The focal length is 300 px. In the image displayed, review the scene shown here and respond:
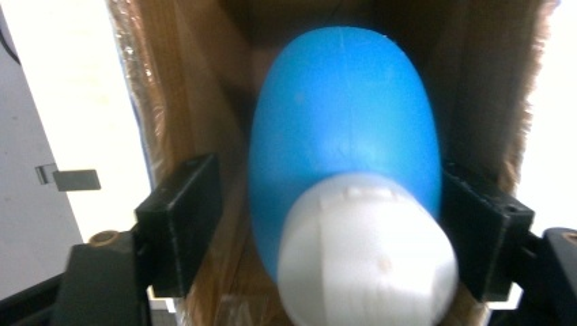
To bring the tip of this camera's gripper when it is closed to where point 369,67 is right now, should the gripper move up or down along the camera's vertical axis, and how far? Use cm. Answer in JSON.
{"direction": "up", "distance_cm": 3.1}

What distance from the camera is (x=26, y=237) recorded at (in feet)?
3.460

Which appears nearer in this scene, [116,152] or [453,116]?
[453,116]

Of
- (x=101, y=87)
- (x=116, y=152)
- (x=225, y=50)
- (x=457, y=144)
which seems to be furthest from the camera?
(x=116, y=152)

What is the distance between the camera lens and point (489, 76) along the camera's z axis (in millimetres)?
80

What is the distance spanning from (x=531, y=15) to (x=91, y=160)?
32.8cm

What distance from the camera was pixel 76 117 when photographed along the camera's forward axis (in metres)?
0.268

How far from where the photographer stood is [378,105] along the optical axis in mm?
70

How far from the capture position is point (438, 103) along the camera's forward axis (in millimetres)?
111

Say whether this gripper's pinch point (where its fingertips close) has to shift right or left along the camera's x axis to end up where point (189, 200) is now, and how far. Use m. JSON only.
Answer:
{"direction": "left", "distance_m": 0.034}

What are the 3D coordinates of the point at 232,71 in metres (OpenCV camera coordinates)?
(-0.030, -0.049, 0.158)

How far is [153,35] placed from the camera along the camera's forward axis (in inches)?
3.03

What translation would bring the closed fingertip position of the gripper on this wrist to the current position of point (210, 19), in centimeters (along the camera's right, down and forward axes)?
(-4.2, -6.7, 0.9)

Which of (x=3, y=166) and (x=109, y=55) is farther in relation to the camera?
(x=3, y=166)

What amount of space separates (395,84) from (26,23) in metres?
0.312

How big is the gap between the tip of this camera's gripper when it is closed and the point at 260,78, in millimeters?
136

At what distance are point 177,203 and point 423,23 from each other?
12.4 cm

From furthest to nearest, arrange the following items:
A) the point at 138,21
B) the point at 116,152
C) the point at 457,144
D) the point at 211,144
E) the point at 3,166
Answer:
1. the point at 3,166
2. the point at 116,152
3. the point at 211,144
4. the point at 457,144
5. the point at 138,21

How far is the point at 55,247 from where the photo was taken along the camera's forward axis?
3.486 feet

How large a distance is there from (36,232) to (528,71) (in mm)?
1397

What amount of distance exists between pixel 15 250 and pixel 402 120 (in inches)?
58.31

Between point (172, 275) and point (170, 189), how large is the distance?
0.064 feet

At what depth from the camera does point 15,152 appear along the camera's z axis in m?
0.946

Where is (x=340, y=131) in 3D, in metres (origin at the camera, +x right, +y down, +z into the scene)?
(0.012, -0.007, 0.068)

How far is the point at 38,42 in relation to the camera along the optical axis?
0.248 meters

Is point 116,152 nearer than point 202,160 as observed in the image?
No

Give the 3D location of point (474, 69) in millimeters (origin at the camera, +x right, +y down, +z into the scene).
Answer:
(55, -28, 88)
